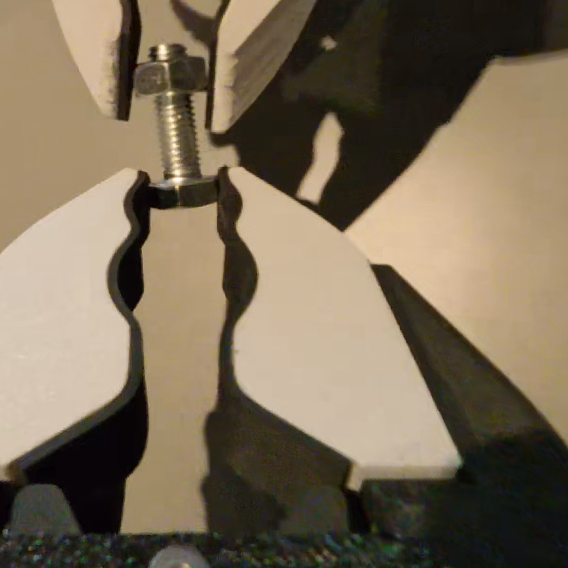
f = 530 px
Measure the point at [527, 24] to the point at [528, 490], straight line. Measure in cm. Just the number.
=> 15.9
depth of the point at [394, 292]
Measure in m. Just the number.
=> 0.097
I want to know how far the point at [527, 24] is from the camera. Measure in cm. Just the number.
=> 17.9
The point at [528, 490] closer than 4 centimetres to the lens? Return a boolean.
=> False
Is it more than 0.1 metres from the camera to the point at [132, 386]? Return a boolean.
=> False
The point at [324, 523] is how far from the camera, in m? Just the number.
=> 0.063
